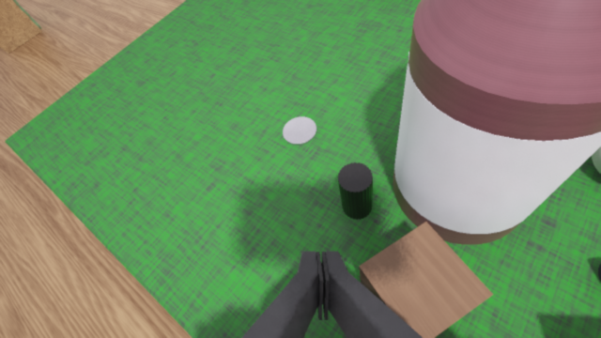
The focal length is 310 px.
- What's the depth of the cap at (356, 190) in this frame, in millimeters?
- 143 mm.
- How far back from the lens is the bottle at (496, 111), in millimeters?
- 81 mm.
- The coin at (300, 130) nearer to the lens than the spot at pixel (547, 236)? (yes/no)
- No.
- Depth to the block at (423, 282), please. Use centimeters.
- 11.7 cm.
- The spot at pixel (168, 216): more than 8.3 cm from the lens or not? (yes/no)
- Yes.
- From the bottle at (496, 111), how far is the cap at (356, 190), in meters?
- 0.072 m.
